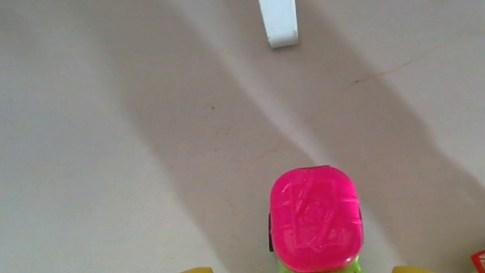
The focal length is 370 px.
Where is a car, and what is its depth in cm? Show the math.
Position in the image: (315, 217)
Edge pixels: (277, 257), (359, 250)
Apparent span = sqrt((359 - 277)^2 + (257 - 250)^2) = 82 px
Actual span ≈ 2.2 cm
Depth = focal length * actual span / apparent span = 370 * 2.2 / 82 = 9.9 cm
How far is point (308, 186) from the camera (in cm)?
10.3
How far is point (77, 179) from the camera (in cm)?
13.9
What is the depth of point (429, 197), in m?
0.13
